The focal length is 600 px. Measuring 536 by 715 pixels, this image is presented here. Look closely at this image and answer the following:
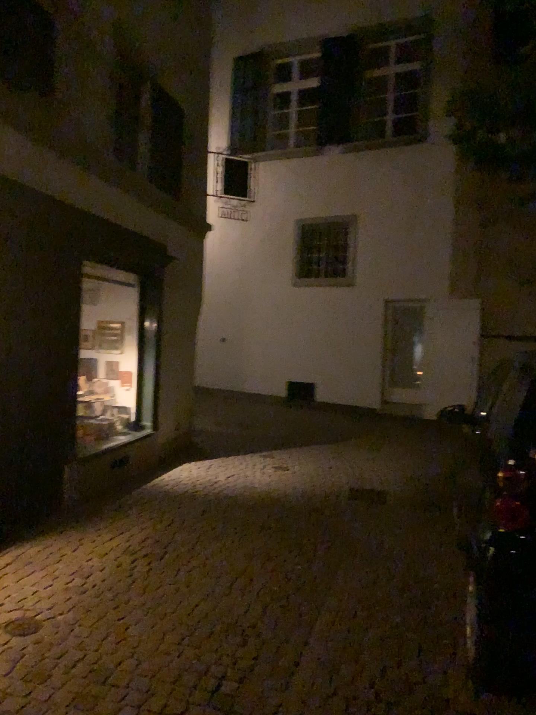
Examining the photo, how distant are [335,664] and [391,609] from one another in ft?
2.34

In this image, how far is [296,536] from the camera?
14.8 feet

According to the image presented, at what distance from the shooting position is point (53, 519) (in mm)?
4418

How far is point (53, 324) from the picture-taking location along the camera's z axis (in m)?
4.55

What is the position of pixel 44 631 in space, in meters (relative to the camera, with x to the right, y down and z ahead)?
(-1.09, 1.38, 2.92)

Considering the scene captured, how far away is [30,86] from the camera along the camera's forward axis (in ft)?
13.3

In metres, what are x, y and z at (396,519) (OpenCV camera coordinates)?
(1.07, 1.40, 4.91)

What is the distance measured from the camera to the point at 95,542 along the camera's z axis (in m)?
4.09

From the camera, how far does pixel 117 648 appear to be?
283 centimetres

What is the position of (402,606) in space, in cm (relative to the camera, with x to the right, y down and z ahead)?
(79, 149, 346)

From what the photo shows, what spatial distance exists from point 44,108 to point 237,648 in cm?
363

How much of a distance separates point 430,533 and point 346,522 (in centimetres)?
66

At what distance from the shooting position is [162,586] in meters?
3.51

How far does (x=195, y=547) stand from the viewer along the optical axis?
4.17 meters

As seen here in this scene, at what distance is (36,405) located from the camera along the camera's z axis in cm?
431

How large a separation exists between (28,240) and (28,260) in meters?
0.13
